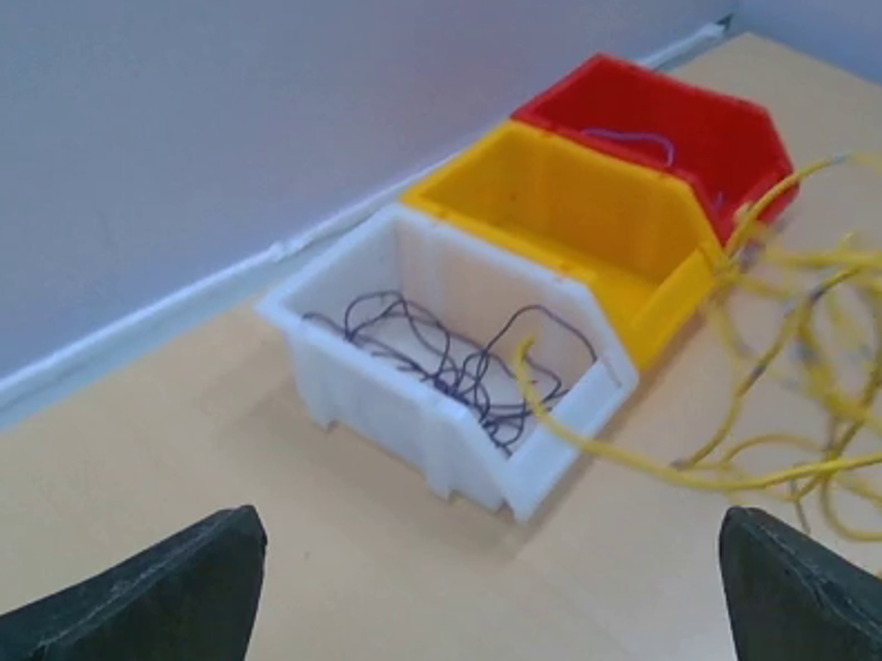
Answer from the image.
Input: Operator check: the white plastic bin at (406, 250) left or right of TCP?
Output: left
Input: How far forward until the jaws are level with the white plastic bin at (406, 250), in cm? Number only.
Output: 34
